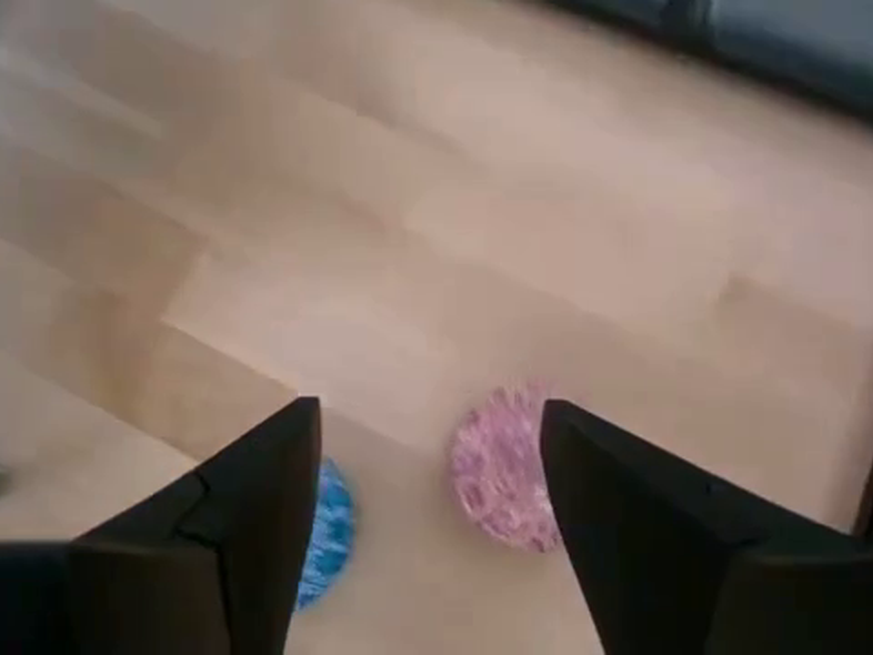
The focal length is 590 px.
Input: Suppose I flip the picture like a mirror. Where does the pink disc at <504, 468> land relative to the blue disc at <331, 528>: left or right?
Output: left
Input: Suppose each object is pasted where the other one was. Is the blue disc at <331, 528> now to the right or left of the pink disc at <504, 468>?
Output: right
